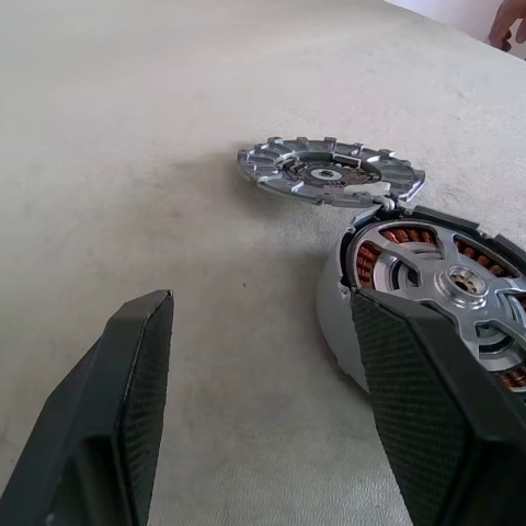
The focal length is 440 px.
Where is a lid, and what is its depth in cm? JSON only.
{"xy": [332, 172], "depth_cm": 21.9}
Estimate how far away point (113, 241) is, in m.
0.182
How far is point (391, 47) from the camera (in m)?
0.395
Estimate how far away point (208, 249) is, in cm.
18.9
